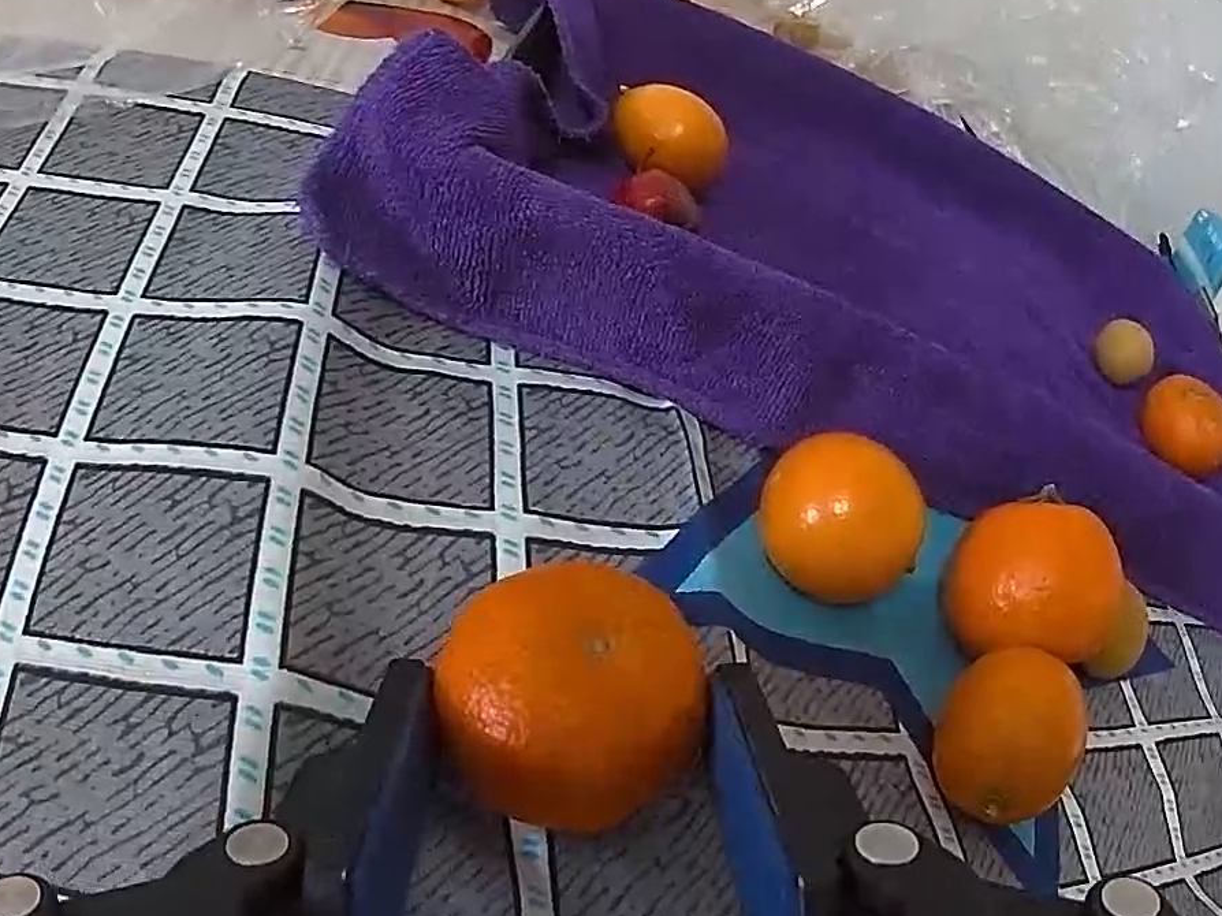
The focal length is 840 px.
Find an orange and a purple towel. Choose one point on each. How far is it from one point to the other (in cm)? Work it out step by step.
Orange: at (570, 671), depth: about 10.6 cm
Purple towel: at (882, 276), depth: about 26.4 cm
Offset across the image: about 13.9 cm
Depth offset = 26.4 - 10.6 = 15.8 cm
Total distance = sqrt(offset across the image^2 + depth offset^2) = sqrt(13.9^2 + 15.8^2) = 21.0 cm
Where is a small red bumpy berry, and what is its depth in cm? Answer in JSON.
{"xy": [669, 190], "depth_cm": 21.0}
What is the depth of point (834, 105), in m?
0.319
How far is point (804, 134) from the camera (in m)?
0.320
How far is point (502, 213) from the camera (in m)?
0.164
